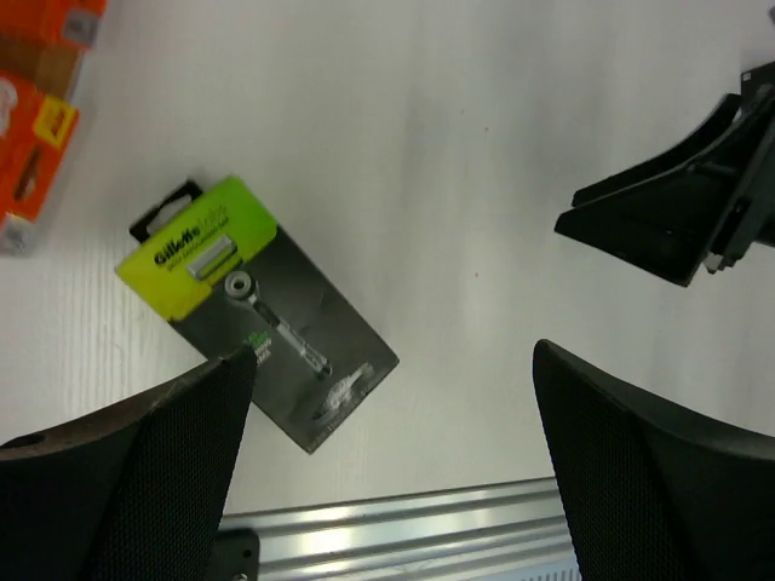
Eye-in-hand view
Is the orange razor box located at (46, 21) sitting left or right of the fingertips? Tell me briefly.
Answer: The orange razor box located at (46, 21)? left.
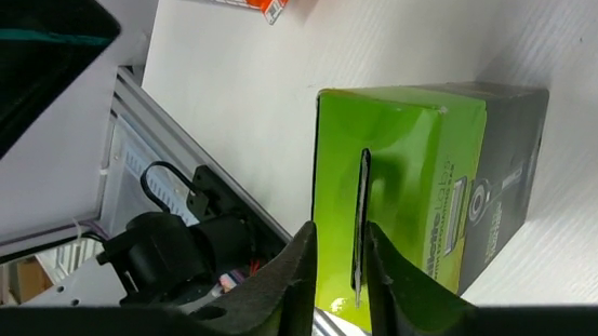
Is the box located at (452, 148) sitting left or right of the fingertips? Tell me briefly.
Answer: The box located at (452, 148)? right.
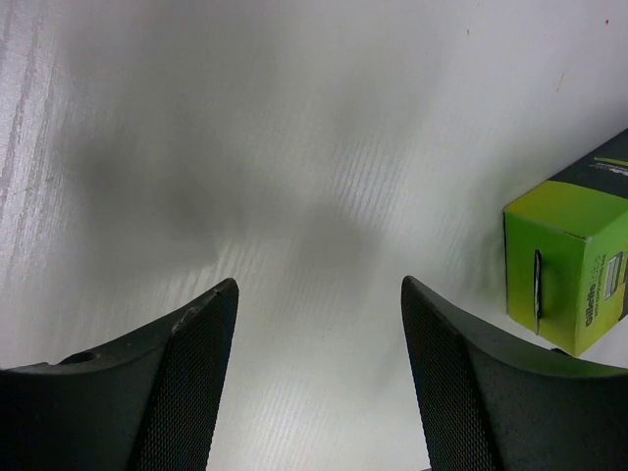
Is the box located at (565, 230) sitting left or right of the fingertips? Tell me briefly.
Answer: The box located at (565, 230)? right.
